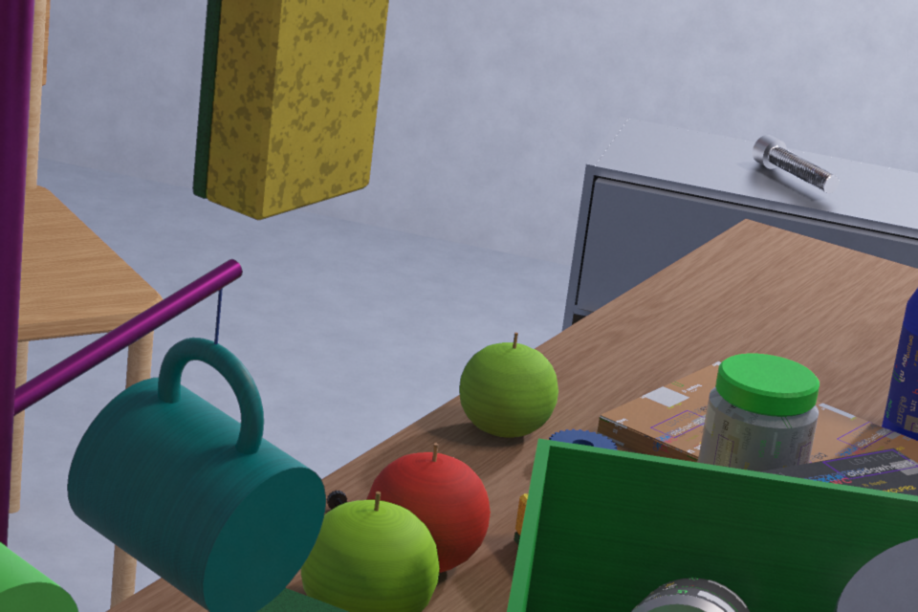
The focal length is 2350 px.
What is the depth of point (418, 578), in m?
1.21
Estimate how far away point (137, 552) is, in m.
1.00
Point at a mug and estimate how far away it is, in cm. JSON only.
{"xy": [198, 486], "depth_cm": 98.0}
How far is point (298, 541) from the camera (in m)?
1.02
